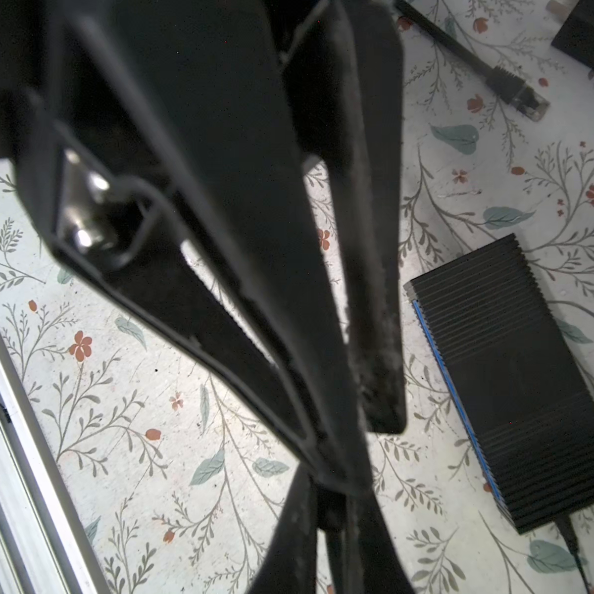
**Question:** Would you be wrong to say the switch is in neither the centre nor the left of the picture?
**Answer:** No

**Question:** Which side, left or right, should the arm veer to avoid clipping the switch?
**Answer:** Left

